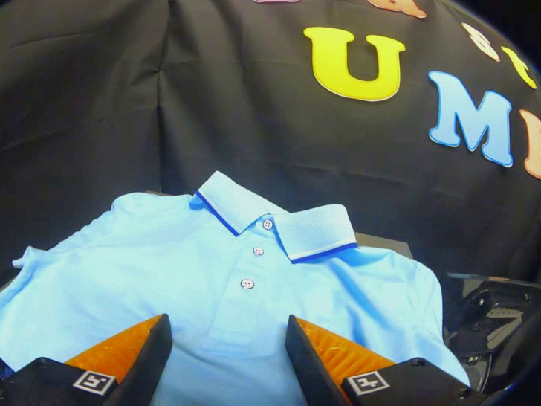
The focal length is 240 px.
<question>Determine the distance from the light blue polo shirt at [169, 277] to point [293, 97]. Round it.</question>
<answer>70 centimeters</answer>
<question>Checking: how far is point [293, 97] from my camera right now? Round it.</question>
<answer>68 centimeters</answer>
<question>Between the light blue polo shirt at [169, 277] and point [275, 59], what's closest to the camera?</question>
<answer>The light blue polo shirt at [169, 277]</answer>
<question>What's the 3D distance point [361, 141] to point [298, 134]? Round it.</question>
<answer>20 centimeters</answer>
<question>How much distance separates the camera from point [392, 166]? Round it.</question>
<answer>70 centimeters</answer>
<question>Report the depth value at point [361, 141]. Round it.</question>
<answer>70 centimeters</answer>
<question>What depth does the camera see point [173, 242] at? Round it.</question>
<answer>21 centimeters</answer>
